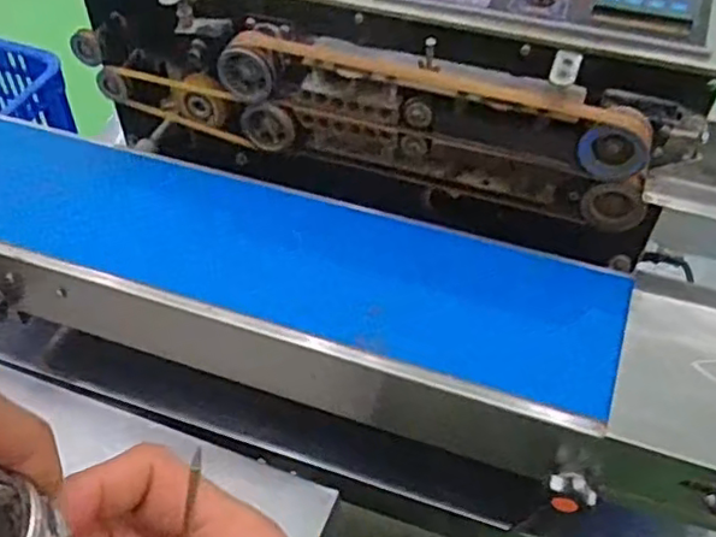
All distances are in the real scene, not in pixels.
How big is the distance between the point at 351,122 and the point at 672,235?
42.9 centimetres

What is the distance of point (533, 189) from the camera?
62.7 cm

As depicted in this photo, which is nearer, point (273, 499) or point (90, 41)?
point (273, 499)

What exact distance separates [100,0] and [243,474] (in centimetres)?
45.0

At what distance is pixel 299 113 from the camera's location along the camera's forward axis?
640 mm

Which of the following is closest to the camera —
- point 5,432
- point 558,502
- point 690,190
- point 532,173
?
point 5,432

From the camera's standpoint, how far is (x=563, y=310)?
557 mm

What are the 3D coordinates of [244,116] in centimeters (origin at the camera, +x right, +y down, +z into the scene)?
(-10.0, -13.1, 64.3)

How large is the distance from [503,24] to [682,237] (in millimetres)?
390

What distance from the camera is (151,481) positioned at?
20.8 cm

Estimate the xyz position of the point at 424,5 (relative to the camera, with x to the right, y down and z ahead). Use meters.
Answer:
(0.050, -0.204, 0.595)

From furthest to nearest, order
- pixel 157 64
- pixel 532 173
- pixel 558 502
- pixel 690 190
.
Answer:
pixel 157 64, pixel 532 173, pixel 690 190, pixel 558 502

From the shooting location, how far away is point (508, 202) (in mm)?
629

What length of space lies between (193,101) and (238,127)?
51mm

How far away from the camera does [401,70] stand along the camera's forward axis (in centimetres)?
58.7

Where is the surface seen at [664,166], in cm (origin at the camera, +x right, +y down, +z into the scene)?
(23.3, -7.6, 58.0)

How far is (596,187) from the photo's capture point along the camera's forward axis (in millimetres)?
593

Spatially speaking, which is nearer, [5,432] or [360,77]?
[5,432]

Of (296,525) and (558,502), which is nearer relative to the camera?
(558,502)

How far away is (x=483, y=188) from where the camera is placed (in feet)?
2.072

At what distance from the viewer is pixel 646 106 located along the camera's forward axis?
0.565 metres

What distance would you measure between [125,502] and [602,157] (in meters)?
0.466

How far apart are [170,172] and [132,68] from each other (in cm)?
11.6
